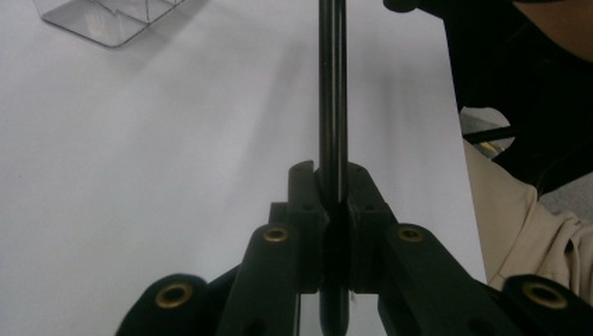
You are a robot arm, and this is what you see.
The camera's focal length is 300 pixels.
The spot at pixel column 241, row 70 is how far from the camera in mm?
around 247 millimeters

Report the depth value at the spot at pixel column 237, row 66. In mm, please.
around 249 millimeters

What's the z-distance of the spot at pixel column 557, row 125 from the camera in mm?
around 399 millimeters

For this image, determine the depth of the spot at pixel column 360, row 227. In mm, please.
around 76 millimeters

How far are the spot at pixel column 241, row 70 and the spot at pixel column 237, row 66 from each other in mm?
around 6 millimeters

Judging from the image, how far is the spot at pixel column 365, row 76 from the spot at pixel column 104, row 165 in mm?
around 235 millimeters

